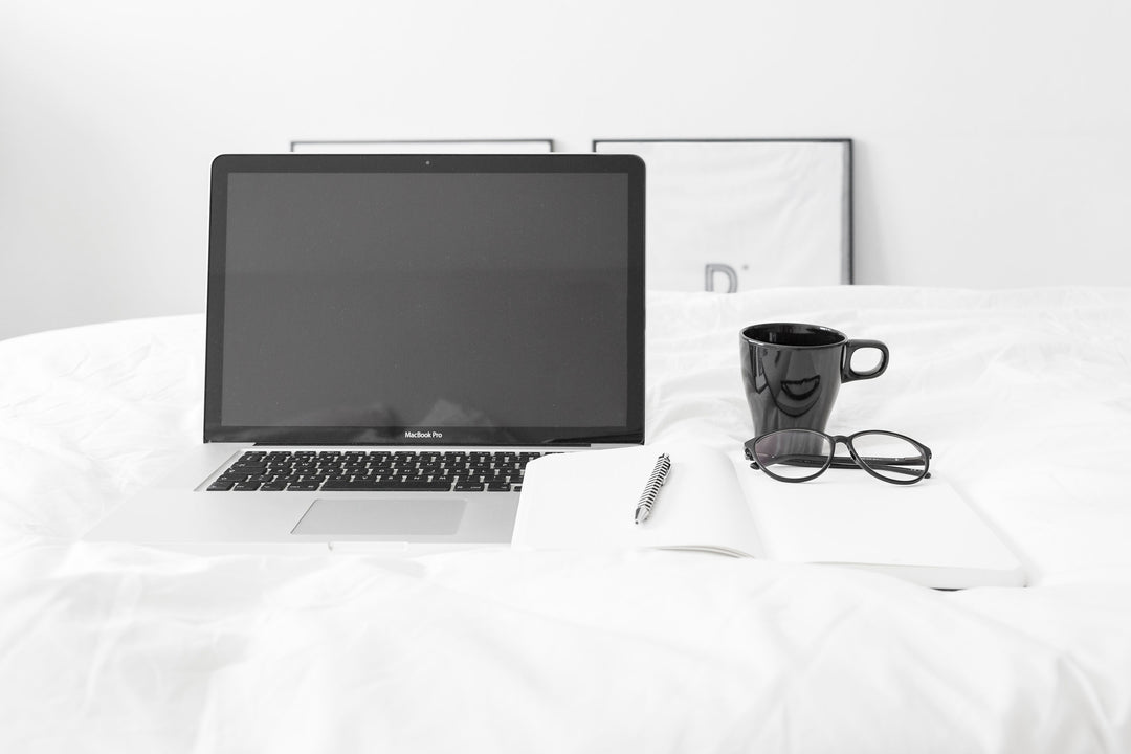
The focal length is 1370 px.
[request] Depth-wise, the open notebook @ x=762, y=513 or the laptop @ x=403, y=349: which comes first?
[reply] open notebook
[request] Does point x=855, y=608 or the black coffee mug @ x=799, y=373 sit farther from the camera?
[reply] black coffee mug @ x=799, y=373
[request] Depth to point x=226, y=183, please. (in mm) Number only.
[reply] 1134
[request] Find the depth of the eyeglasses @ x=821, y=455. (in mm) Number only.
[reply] 986
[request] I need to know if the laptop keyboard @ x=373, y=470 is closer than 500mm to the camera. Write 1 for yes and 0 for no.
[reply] 0
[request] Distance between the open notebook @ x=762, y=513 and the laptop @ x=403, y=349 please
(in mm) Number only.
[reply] 364
